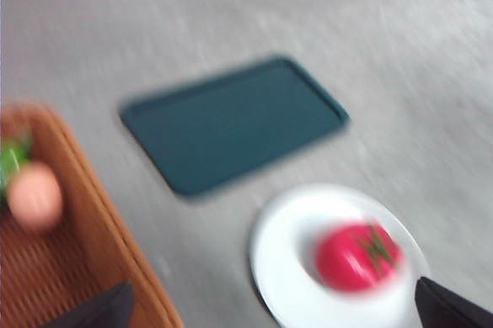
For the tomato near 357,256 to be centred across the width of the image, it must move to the left.
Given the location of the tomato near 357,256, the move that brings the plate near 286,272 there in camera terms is 65mm to the right, 23mm up and 36mm back.
